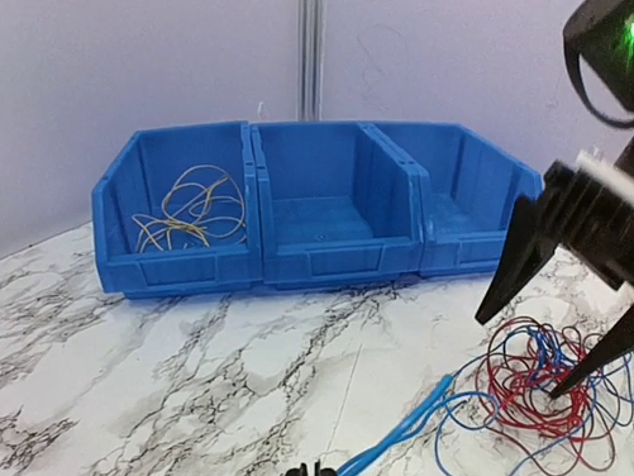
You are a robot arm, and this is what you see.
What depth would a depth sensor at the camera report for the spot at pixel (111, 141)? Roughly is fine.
approximately 56 cm
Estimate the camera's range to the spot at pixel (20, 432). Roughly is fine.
approximately 25 cm
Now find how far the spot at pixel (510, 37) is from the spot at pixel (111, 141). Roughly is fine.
approximately 58 cm
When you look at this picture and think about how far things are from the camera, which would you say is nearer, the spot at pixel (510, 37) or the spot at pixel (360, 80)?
the spot at pixel (510, 37)
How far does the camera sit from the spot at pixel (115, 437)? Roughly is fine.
approximately 26 cm
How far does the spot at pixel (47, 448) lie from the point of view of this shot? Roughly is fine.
approximately 24 cm
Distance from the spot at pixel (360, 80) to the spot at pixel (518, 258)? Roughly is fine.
approximately 58 cm
